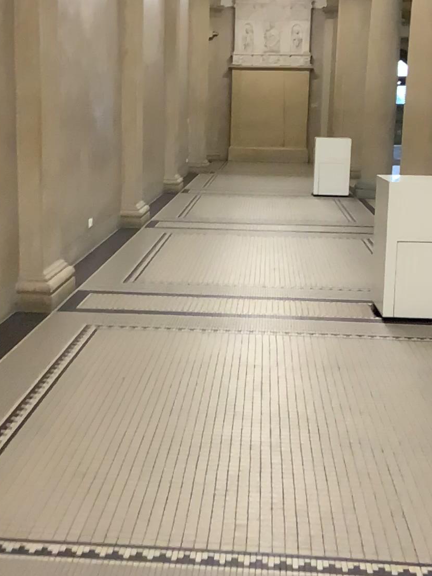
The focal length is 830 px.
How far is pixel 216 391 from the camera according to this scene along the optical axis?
4.35 m

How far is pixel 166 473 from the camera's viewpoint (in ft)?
11.1

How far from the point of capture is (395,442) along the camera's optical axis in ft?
12.3

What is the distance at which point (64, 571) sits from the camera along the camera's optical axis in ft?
8.83

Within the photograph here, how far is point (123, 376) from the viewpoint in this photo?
4.56 m

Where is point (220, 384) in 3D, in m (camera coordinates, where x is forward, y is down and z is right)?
(4.47, 0.51, 0.02)

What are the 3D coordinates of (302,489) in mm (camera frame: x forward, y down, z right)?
(3284, 783, 336)

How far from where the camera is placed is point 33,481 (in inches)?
130

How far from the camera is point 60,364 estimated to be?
474 cm

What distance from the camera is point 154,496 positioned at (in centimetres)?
320

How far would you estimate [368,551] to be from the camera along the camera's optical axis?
2848 mm
